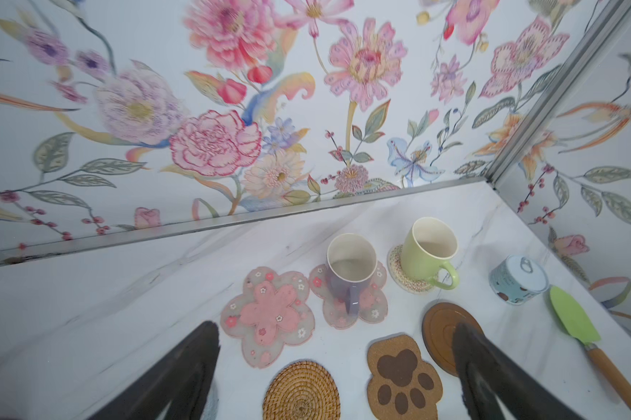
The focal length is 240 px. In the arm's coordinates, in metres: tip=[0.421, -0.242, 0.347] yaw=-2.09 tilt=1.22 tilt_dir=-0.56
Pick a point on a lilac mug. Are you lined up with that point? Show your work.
Lilac mug: at (352, 257)
Going straight down, the gripper lands at: (307, 414)
Offset right in the image ≈ 0.072 m
Offset up in the image ≈ 0.222 m
Image right, in the arm's axes = (cos(yaw), sin(yaw)) = (cos(-2.09), sin(-2.09)) = (-0.496, -0.868)
Image up, in the arm's axes = (-sin(yaw), cos(yaw)) = (0.868, -0.496)
Move = offset right * image right + offset up * image up = 0.072 * (-0.496, -0.868) + 0.222 * (0.868, -0.496) = (0.157, -0.173) m
New position = tip + move = (0.421, -0.242) + (0.157, -0.173) = (0.578, -0.415) m
Distance to move = sqrt(0.157^2 + (-0.173)^2) = 0.234 m
Lined up (within 0.02 m)? 0.234 >= 0.02, so no
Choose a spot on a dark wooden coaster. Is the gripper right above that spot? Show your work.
Dark wooden coaster: at (445, 315)
Going straight down, the gripper lands at: (307, 414)
Offset right in the image ≈ 0.242 m
Offset up in the image ≈ 0.128 m
Image right, in the arm's axes = (cos(yaw), sin(yaw)) = (cos(-2.09), sin(-2.09)) = (-0.496, -0.868)
Image up, in the arm's axes = (-sin(yaw), cos(yaw)) = (0.868, -0.496)
Move = offset right * image right + offset up * image up = 0.242 * (-0.496, -0.868) + 0.128 * (0.868, -0.496) = (-0.009, -0.274) m
New position = tip + move = (0.421, -0.242) + (-0.009, -0.274) = (0.412, -0.516) m
Distance to move = sqrt((-0.009)^2 + (-0.274)^2) = 0.274 m
Lined up (within 0.02 m)? 0.274 >= 0.02, so no
